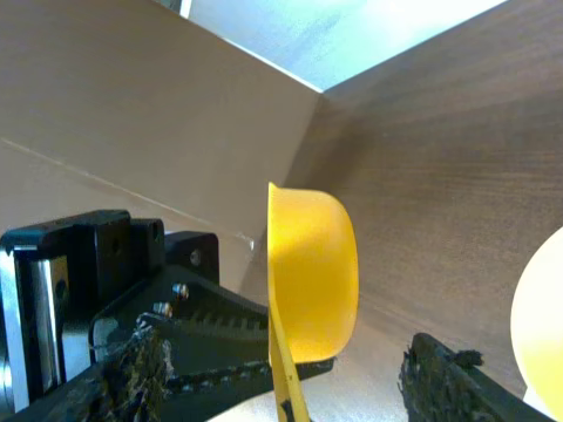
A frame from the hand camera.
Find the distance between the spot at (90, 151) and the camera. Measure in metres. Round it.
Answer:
0.81 metres
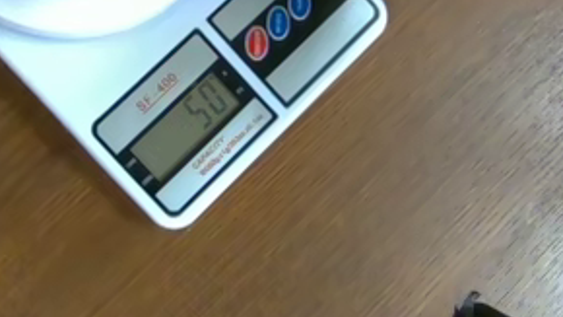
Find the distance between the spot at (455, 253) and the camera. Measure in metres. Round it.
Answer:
0.33 metres
